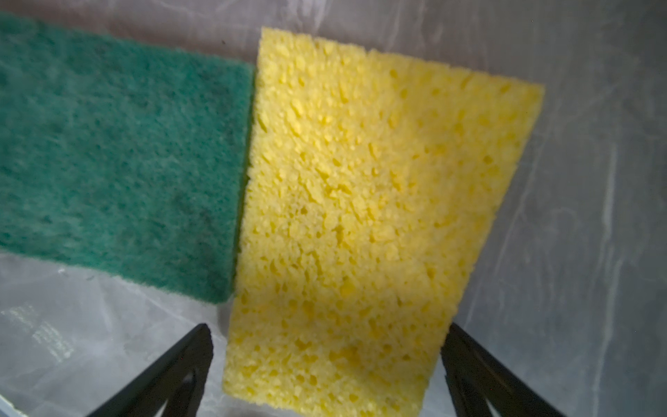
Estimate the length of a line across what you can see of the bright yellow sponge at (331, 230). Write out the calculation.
Real size ≈ 7.5 cm
Edges: (244, 212), (475, 260)
Apparent size = √((475 - 244)² + (260 - 212)²) = 236 px
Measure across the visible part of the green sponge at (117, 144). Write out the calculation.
Real size ≈ 7.0 cm
Edges: (92, 267), (138, 44)
Apparent size = √((138 - 92)² + (267 - 44)²) = 228 px
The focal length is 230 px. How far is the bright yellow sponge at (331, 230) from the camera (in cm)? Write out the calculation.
Distance = focal length × real size / apparent size = 230 × 7.5 / 236 = 7.3 cm
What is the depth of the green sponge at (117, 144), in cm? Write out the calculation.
Distance = focal length × real size / apparent size = 230 × 7.0 / 228 = 7.1 cm
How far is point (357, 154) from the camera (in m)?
0.070
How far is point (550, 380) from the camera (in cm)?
10.3
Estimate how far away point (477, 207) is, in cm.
7.0
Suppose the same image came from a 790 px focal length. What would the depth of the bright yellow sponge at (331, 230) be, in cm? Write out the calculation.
Distance = focal length × real size / apparent size = 790 × 7.5 / 236 = 25.1 cm
